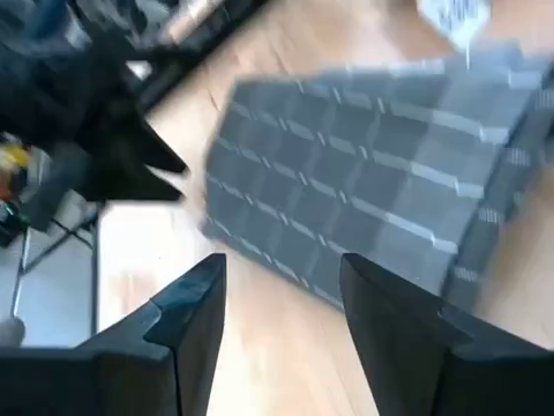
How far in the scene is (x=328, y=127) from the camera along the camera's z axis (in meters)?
0.255

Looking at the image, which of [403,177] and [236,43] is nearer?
[403,177]

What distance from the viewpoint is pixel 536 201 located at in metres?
0.217

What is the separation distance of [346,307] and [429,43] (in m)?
0.270

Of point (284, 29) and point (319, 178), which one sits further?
point (284, 29)

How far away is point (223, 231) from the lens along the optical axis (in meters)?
0.297

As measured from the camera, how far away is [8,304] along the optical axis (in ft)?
6.751

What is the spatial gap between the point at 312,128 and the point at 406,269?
114 mm

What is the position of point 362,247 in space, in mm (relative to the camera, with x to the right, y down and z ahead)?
(51, 24, 225)

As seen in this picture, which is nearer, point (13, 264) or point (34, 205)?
point (34, 205)

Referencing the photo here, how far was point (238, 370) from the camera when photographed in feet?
0.917

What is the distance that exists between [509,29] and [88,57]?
0.292m

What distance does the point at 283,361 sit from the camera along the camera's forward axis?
0.263 meters

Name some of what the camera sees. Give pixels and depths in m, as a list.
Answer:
- towel (380,186): 0.226 m

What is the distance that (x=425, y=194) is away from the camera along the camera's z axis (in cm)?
20.9

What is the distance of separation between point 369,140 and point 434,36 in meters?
0.130

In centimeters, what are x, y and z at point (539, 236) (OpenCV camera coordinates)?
(14.1, 1.5, 21.0)

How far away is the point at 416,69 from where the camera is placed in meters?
0.226
